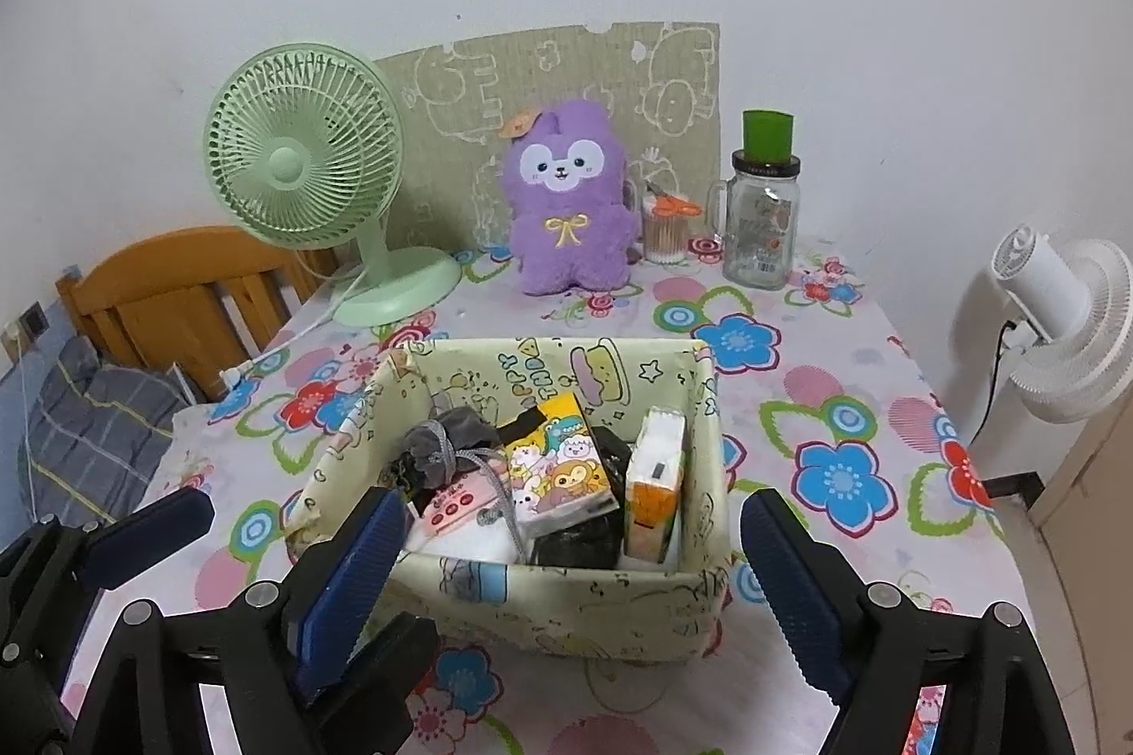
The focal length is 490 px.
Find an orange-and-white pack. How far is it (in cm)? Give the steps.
Location: (654, 486)
Opposite edges: (626, 481), (681, 488)
Size in pixels = √((681 - 626)² + (488 - 481)²) = 55 px
Real size ≈ 2.6 cm
Distance from the camera = focal length · real size / size in pixels = 490 · 2.6 / 55 = 23.2 cm
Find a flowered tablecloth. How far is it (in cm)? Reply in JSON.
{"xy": [835, 376], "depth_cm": 37.3}
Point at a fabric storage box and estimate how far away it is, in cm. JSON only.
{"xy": [496, 599], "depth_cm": 17.1}
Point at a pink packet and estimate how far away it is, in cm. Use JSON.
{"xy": [458, 503], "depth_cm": 27.0}
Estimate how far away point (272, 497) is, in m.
0.326
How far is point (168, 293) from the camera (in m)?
0.694
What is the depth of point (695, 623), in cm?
17.5
